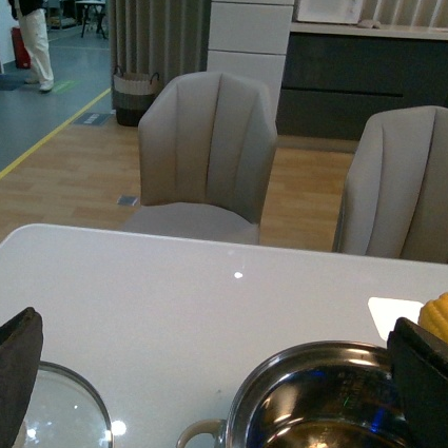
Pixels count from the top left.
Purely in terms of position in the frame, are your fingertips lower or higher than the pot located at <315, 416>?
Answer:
higher
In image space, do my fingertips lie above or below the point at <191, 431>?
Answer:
above
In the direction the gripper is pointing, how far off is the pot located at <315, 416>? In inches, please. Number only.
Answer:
6.8
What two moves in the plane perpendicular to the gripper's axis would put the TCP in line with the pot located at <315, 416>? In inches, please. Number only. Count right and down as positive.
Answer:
[4.7, 10.4]
